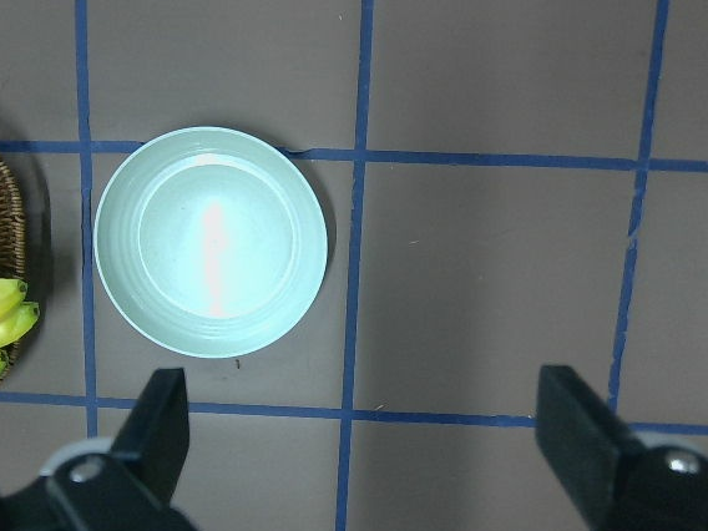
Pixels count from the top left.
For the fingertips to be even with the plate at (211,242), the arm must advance 35.0 centimetres.
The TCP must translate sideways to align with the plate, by 11.4 centimetres left.
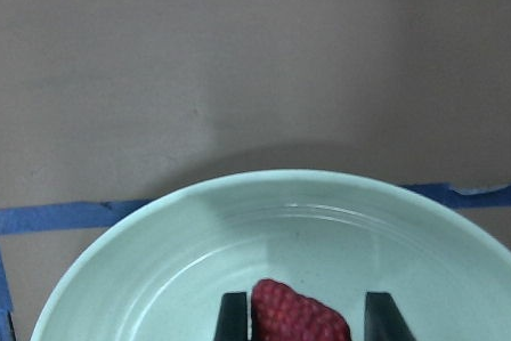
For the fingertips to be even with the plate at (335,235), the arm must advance 3.0 centimetres.
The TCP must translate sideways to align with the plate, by 1.0 centimetres right.
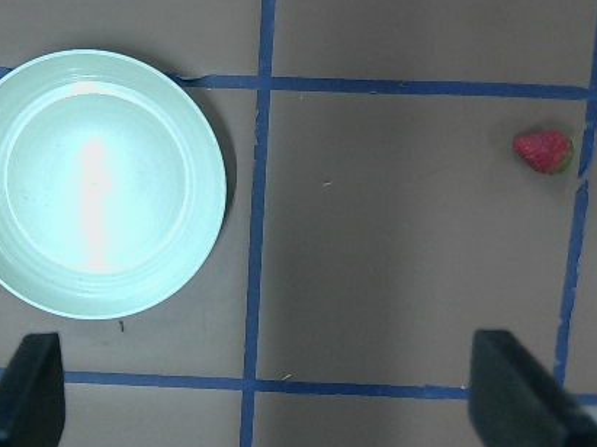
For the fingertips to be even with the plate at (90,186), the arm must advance 34.9 centimetres.
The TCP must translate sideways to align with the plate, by 11.4 centimetres left.
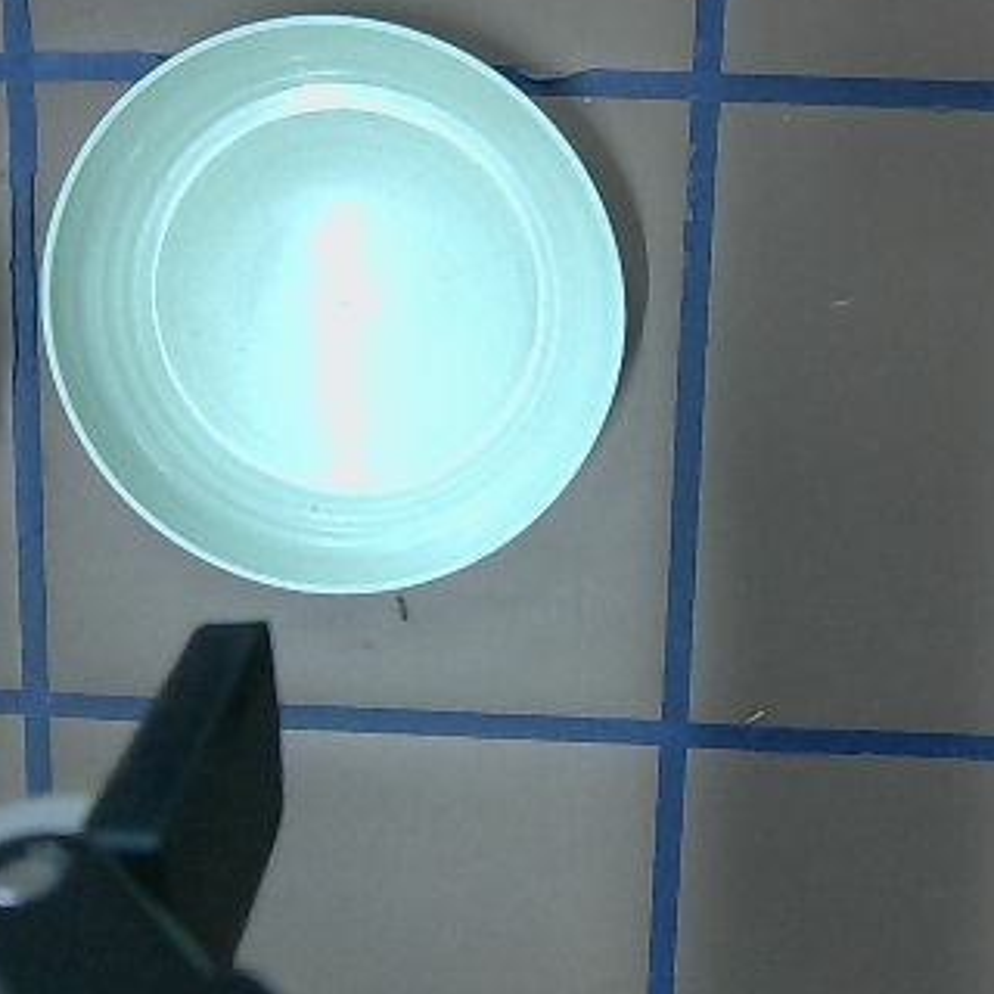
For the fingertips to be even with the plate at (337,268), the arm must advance 34.9 centimetres.
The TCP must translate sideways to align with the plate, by 11.4 centimetres left.
